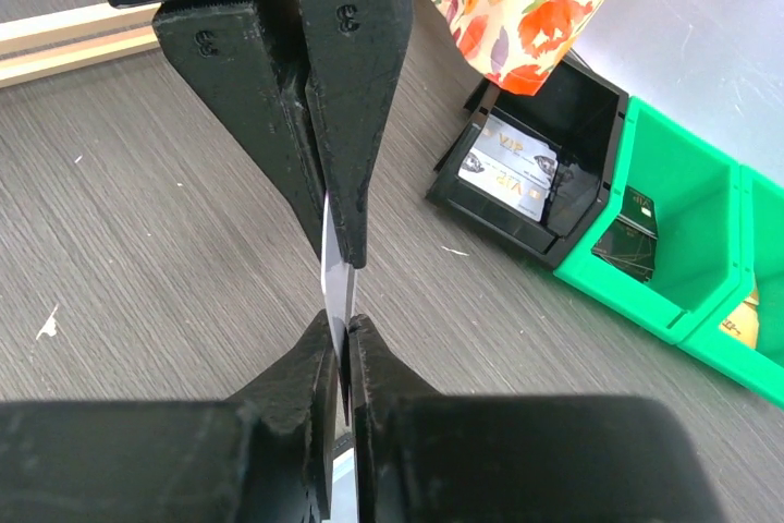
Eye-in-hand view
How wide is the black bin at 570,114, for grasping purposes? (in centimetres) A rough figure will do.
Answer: 12 centimetres
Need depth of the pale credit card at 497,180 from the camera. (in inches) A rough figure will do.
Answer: 17 inches
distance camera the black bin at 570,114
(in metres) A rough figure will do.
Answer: 0.44 metres
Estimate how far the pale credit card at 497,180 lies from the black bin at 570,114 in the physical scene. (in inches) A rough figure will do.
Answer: 4 inches
